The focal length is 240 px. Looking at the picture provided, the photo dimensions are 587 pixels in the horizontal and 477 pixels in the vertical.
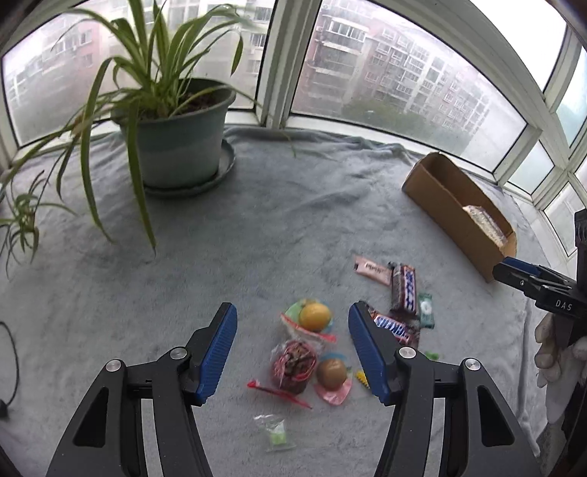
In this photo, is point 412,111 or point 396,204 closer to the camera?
point 396,204

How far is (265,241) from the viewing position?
0.835ft

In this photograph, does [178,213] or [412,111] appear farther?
[412,111]

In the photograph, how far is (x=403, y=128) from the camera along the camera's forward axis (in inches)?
18.94

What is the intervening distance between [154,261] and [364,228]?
0.26m

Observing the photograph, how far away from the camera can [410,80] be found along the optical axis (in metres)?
0.37

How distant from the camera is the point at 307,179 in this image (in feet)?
1.10

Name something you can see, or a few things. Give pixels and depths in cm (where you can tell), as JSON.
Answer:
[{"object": "brown candy", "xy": [332, 370], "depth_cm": 17.2}, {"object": "yellow candy", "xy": [315, 316], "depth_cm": 20.0}, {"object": "black cable", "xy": [17, 368]}, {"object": "potted plant", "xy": [179, 145], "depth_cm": 20.7}, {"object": "red-wrapped dark snack", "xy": [293, 361], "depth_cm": 15.9}]

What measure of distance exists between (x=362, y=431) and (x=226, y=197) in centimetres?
29.6

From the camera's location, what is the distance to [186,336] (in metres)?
0.18

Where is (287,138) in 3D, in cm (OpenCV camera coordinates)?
(-1.0, -17.7, 38.9)

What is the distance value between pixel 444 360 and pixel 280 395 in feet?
0.64

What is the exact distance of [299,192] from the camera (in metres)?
0.31

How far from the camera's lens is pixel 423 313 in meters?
0.24

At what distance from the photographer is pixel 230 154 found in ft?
1.04

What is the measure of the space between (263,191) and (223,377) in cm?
22.3

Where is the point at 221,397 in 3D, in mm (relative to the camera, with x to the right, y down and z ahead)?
(-59, 129, 153)
